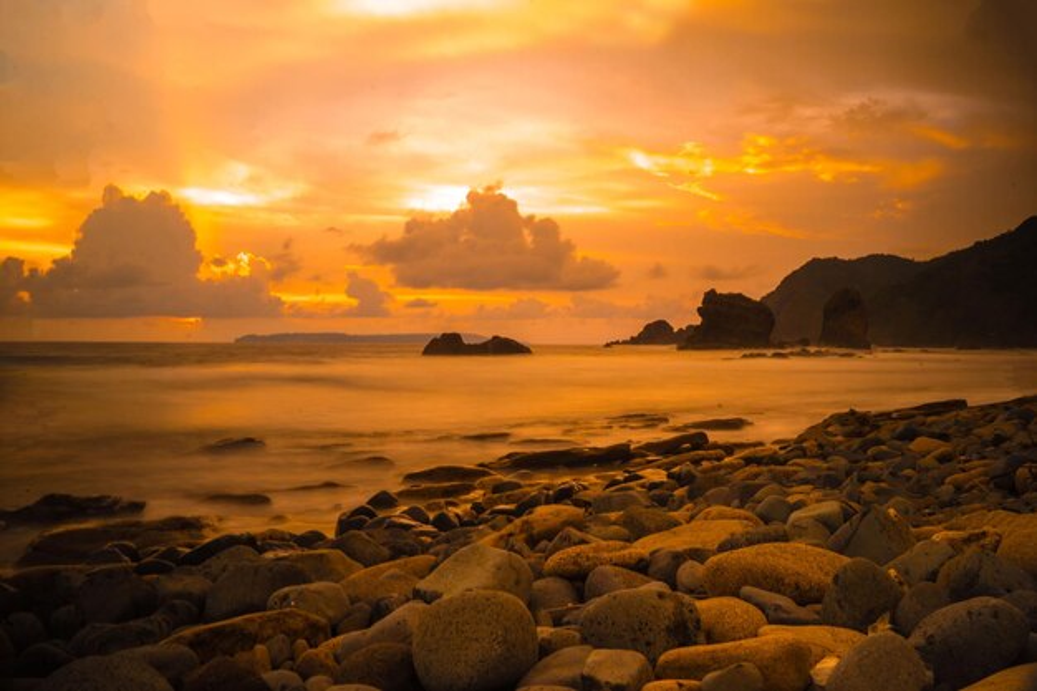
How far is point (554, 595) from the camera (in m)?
5.074
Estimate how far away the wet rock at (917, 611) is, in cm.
398.8
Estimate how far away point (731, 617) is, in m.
4.086
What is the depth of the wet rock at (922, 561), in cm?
452.7
